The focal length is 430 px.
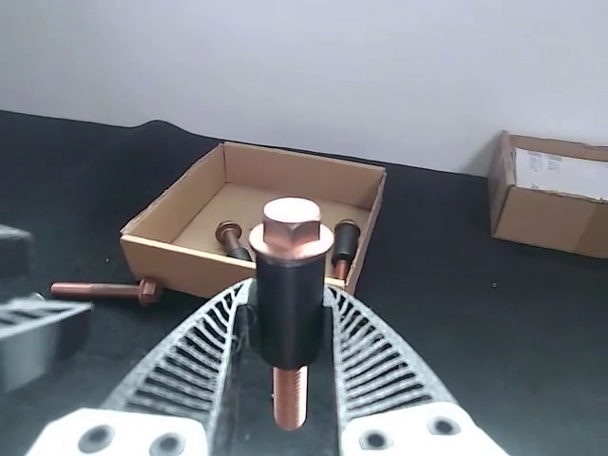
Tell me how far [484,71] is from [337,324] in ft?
1.20

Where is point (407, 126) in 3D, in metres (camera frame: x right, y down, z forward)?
(0.094, -0.104, 0.440)

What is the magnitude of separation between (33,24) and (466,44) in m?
0.47

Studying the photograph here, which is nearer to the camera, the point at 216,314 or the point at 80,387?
the point at 216,314

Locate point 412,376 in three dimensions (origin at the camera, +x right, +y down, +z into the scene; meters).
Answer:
(0.020, 0.031, 0.089)

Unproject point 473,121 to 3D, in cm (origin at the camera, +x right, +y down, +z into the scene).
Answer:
(15.4, -10.5, 41.9)

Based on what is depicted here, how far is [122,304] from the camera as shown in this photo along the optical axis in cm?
29.3

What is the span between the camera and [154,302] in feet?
0.96

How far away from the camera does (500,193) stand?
1.174ft

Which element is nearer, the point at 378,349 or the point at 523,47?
the point at 378,349

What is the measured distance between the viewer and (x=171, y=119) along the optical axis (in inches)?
19.98

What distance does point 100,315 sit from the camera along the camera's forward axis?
285 millimetres

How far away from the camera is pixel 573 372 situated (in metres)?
0.26

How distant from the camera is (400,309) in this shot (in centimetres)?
29.7

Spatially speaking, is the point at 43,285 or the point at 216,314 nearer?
the point at 216,314

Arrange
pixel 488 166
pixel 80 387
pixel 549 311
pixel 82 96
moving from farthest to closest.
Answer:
pixel 82 96 > pixel 488 166 > pixel 549 311 > pixel 80 387

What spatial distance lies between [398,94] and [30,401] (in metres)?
0.38

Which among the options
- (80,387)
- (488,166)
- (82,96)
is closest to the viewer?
(80,387)

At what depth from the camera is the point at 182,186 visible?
34.4 centimetres

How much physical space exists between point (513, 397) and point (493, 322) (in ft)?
0.18

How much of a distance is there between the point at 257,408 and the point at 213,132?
0.35 metres

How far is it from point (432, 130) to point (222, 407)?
1.318ft

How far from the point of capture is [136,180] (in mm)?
422
